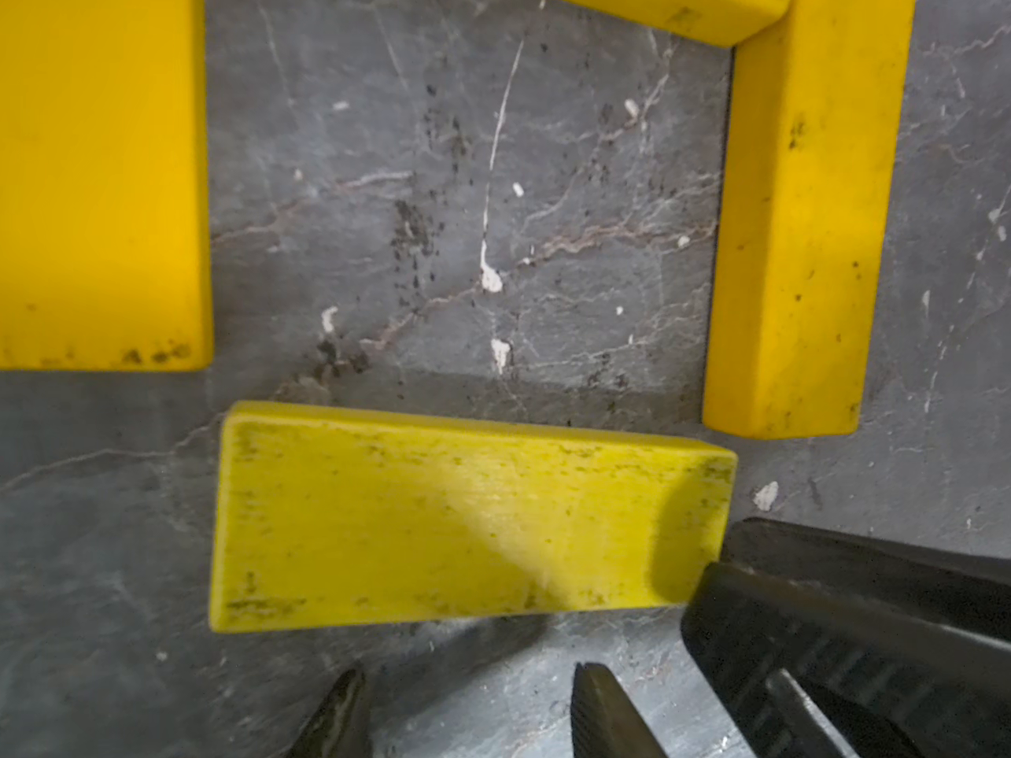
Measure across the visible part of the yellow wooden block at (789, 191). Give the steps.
Actual span ≈ 3.1 cm
Opposite edges: (725, 183), (886, 204)
Span in pixels = √((886 − 725)² + (204 − 183)²) = 162 px
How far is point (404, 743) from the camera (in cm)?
10.0
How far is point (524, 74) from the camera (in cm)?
8.9
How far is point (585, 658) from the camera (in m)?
0.112
